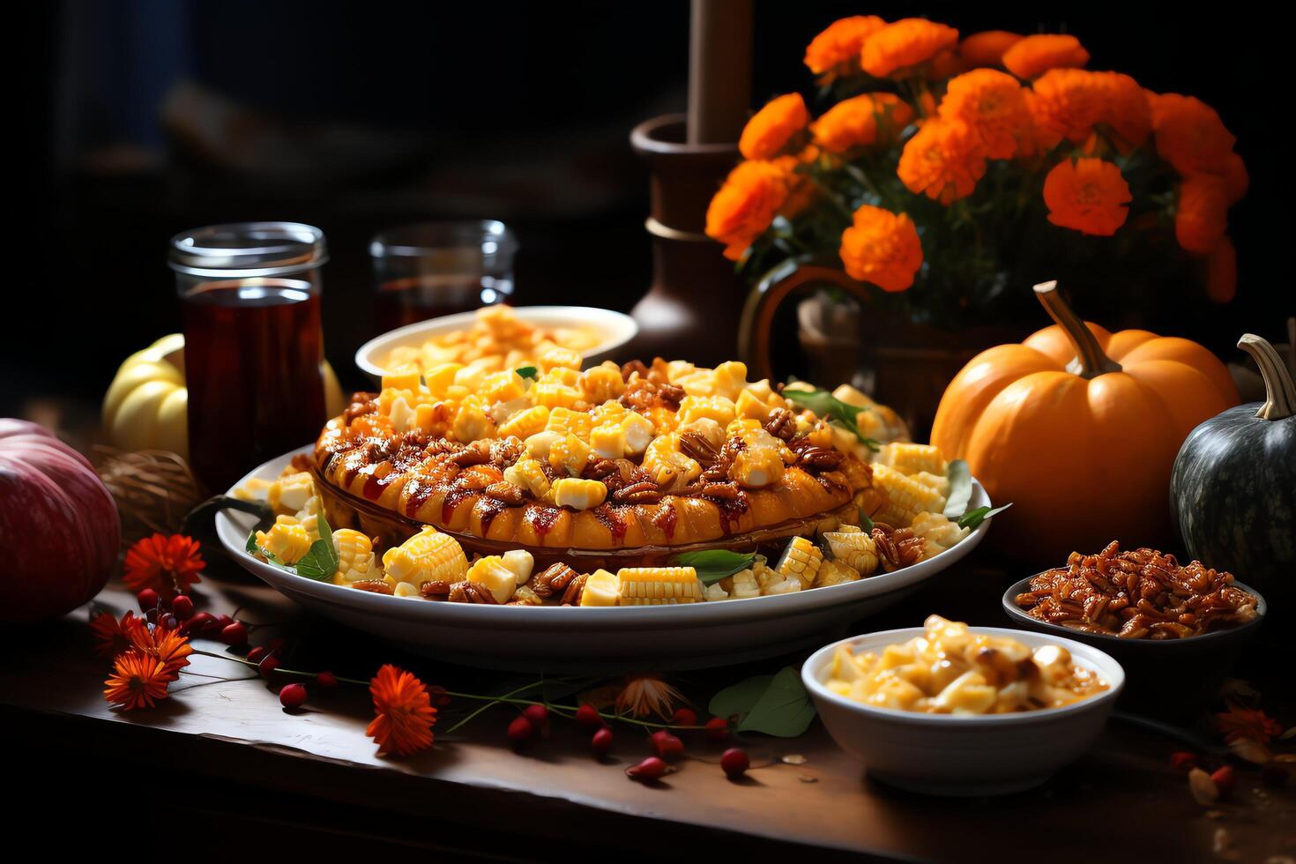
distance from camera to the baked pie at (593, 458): 1015 millimeters
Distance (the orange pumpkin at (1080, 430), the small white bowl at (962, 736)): 278 millimeters
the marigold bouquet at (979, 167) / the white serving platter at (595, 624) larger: the white serving platter
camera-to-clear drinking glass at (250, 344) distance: 1189 millimeters
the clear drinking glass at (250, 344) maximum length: 145 millimeters
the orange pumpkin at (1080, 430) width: 141 millimeters
